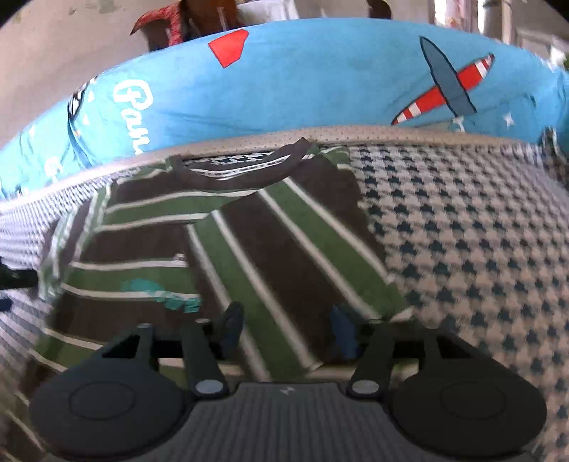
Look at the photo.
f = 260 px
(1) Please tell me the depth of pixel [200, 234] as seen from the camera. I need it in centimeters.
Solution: Roughly 23.1cm.
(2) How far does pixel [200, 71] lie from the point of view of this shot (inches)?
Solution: Roughly 11.9in.
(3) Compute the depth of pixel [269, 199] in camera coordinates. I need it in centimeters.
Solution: Roughly 24.3cm.
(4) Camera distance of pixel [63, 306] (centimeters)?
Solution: Roughly 19.8cm.
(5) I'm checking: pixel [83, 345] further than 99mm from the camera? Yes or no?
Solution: Yes.
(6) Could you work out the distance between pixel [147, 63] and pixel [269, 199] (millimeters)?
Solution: Roughly 323mm.
